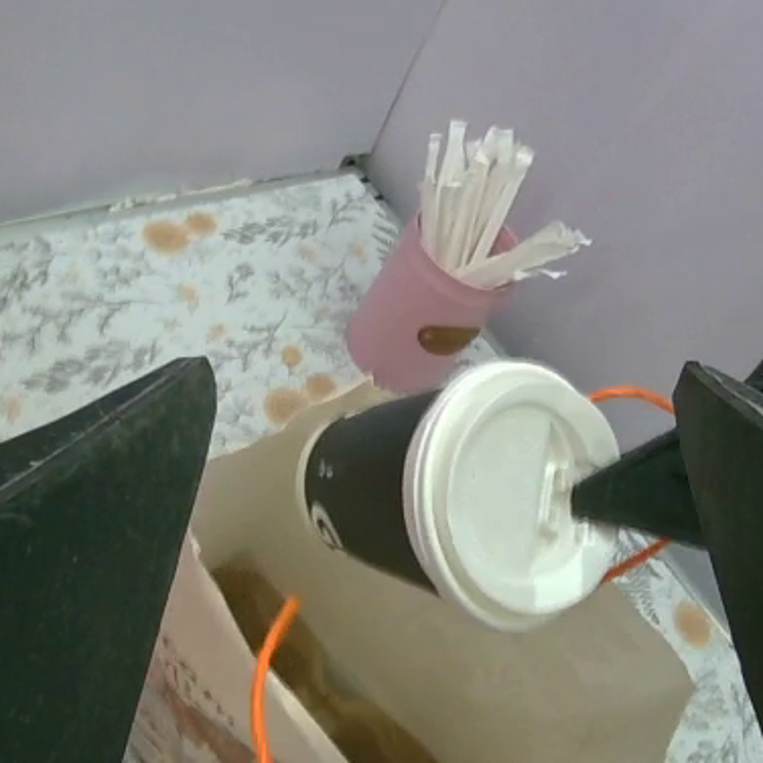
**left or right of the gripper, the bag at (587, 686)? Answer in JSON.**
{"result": "right"}

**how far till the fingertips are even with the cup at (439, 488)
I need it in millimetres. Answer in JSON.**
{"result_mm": 28}

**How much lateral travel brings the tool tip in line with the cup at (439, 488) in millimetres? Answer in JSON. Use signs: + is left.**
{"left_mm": 3}

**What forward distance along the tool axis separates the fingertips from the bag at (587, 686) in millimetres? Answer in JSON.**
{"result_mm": 12}

